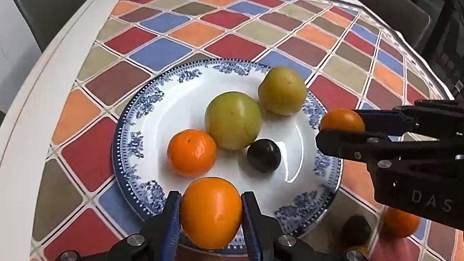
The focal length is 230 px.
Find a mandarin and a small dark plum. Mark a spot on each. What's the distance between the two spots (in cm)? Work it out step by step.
Mandarin: at (192, 152), depth ≈ 17.1 cm
Small dark plum: at (263, 155), depth ≈ 18.1 cm
Offset across the image ≈ 5.7 cm
Depth offset = 18.1 - 17.1 = 1.0 cm
Straight-line distance = sqrt(offset across the image^2 + depth offset^2) = sqrt(5.7^2 + 1.0^2) = 5.8 cm
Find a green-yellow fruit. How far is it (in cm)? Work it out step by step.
Position in the image: (232, 120)
Opposite edges: (216, 96), (251, 142)
Apparent size = sqrt((251 - 216)^2 + (142 - 96)^2) = 58 px
True size ≈ 4.8 cm
Depth = focal length * true size / apparent size = 230 * 4.8 / 58 = 19.0 cm
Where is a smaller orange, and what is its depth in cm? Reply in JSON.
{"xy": [341, 120], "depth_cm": 13.7}
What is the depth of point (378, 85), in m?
0.281
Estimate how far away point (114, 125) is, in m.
0.227
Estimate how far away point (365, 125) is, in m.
0.142
